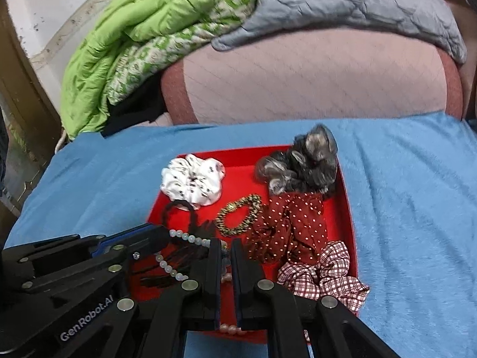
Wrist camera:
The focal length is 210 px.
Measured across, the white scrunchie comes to 80 mm.
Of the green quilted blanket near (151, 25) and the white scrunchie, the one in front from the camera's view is the white scrunchie.
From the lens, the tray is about 289 mm away.
